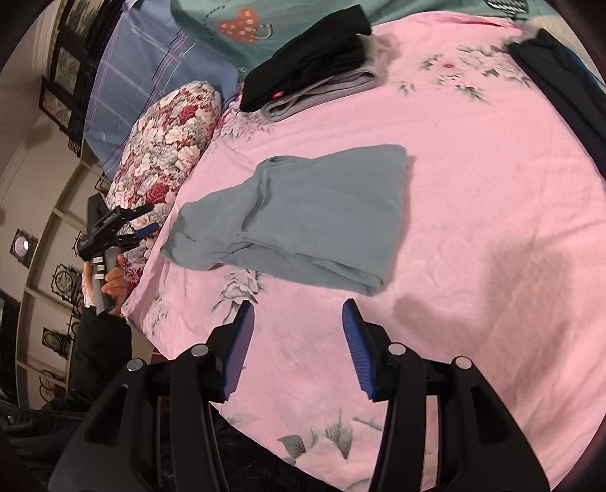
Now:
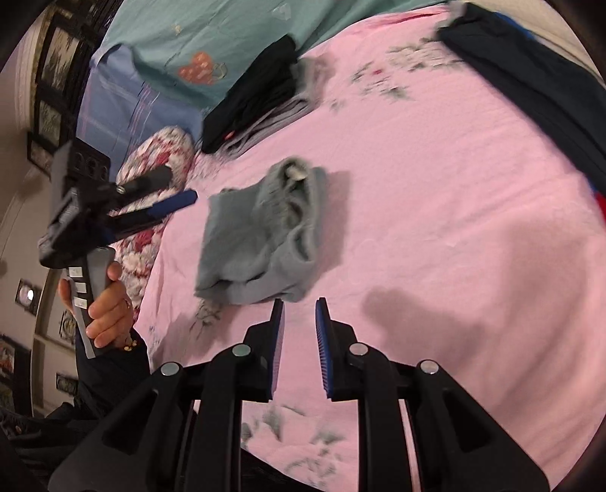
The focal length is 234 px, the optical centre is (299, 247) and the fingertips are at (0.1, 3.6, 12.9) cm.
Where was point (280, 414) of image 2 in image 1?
[348, 428]
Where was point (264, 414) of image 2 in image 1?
[329, 427]
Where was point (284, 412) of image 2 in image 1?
[354, 426]
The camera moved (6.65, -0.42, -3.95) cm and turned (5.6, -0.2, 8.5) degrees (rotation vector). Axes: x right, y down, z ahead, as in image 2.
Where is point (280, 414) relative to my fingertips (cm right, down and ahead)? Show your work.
Match in image 1: (348, 428)
Lens distortion: too large to triangulate
Depth ~ 14.7 cm
Right of the camera ~ -1.5 cm
Down from the camera ~ 13.1 cm
From the fingertips = (right, down, depth) - fingertips = (-1.5, 13.1, 14.7) - (0.1, 3.6, 12.9) = (-1.6, 9.5, 1.8) cm
Between the fingers? no
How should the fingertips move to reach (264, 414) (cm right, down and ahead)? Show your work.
Match in image 1: (329, 427)
Lens distortion: too large to triangulate
Depth ~ 15.4 cm
Right of the camera ~ -2.9 cm
Down from the camera ~ 13.7 cm
From the fingertips = (right, down, depth) - fingertips = (-2.9, 13.7, 15.4) - (0.1, 3.6, 12.9) = (-3.0, 10.1, 2.5) cm
Between the fingers? no
